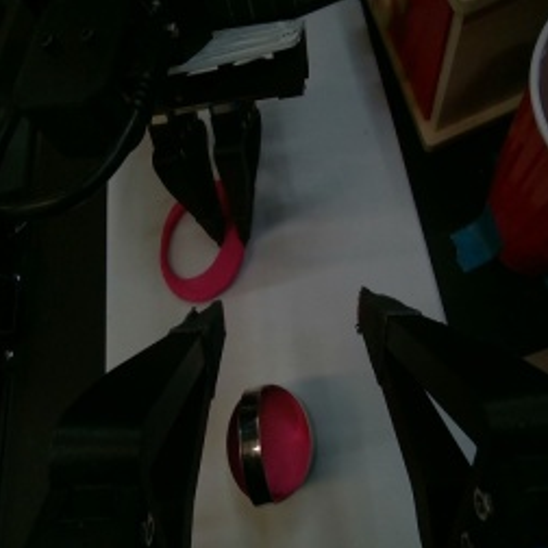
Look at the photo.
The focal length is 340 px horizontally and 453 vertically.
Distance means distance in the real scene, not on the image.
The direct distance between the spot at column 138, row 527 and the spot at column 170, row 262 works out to 23.1cm.
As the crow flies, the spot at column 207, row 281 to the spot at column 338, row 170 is 12.3cm.
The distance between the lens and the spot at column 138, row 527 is 6.9cm.
